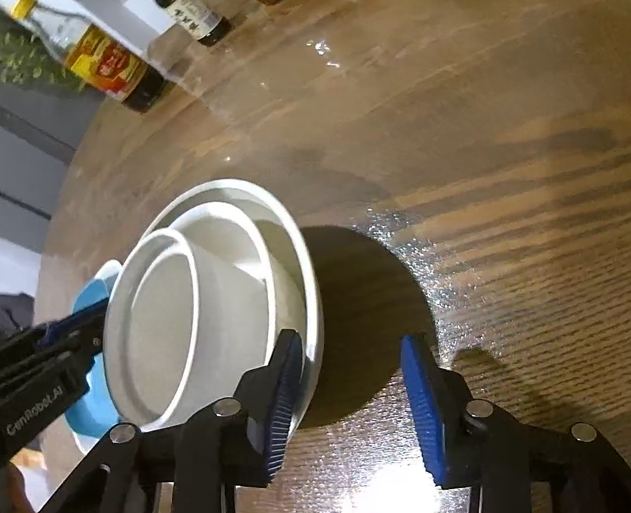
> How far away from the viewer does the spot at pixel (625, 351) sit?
It's about 10 cm away.
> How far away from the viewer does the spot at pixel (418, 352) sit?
It's about 10 cm away.
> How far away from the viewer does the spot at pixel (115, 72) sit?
It's about 34 cm away.
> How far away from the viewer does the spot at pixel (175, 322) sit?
It's about 16 cm away.
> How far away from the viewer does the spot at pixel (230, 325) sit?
It's about 12 cm away.
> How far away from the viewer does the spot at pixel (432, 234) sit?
It's about 16 cm away.
